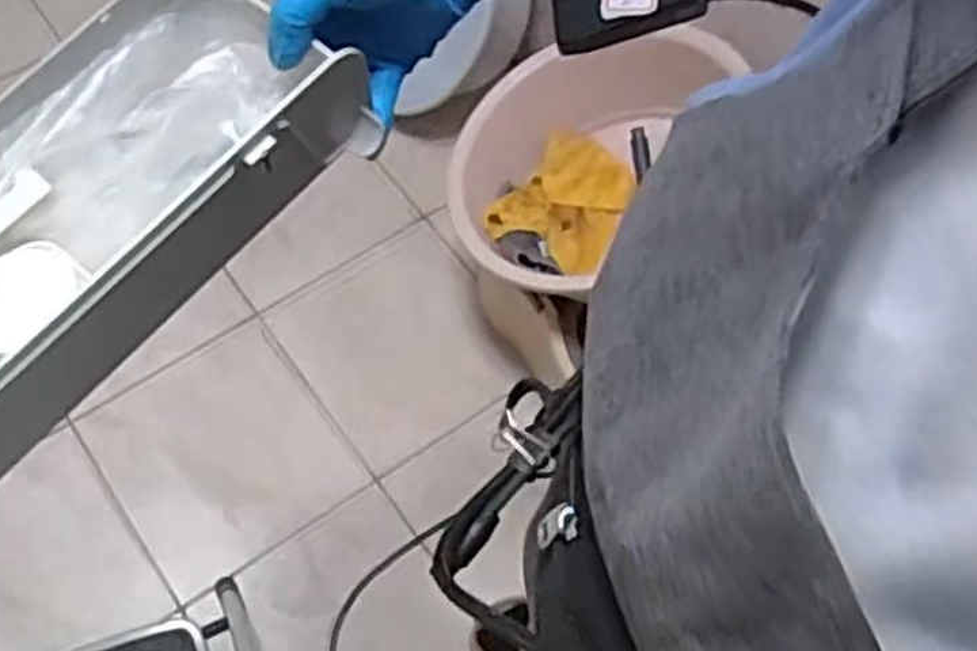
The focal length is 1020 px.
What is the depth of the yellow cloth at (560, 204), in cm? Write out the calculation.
Edge pixels: (590, 135), (529, 267)
True size ≈ 17.3 cm
Size in pixels = √((590 − 529)² + (267 − 135)²) = 145 px
Distance from the camera = focal length × true size / size in pixels = 1020 × 17.3 / 145 = 121.7 cm
